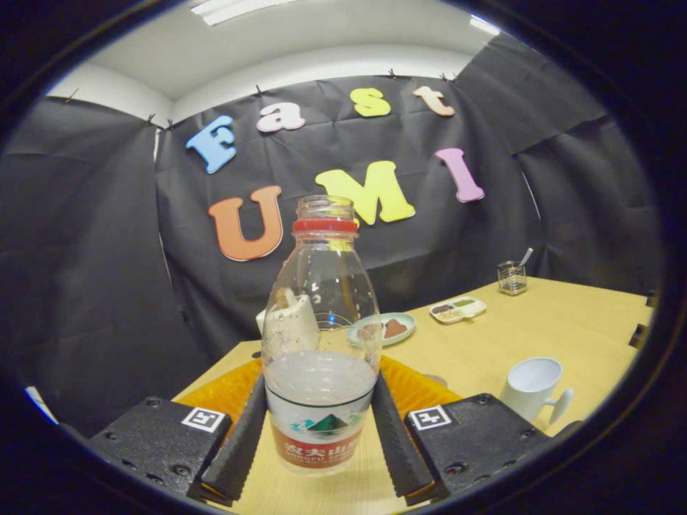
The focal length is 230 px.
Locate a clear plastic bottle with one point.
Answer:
(322,307)

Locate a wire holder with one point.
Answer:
(511, 278)

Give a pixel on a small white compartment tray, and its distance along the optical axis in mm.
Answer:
[459, 310], 659 mm

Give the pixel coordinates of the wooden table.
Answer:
[569, 329]

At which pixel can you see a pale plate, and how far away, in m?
(387, 329), 0.658 m

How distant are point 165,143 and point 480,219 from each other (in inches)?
66.80

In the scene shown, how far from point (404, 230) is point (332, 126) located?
2.071ft

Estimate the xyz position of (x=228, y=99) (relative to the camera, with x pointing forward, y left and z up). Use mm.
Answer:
(888, 624, 1073)

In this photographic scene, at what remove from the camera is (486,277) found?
89.1cm

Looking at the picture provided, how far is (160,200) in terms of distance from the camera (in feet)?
2.705

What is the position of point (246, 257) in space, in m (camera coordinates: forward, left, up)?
(0.872, 0.388, 0.003)

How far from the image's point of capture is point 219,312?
87.6 centimetres

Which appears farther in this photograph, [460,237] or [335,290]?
[460,237]

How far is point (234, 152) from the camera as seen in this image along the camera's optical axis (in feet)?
2.882

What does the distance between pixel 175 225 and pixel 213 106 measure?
0.869m

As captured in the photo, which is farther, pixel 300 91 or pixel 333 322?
pixel 300 91

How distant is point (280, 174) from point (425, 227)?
647 millimetres

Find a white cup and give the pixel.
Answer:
(534,386)

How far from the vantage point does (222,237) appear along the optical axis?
2.848ft

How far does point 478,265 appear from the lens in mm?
892

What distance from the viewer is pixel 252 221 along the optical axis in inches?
34.57

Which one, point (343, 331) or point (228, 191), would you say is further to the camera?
point (228, 191)

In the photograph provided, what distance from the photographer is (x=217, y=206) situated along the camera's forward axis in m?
0.871
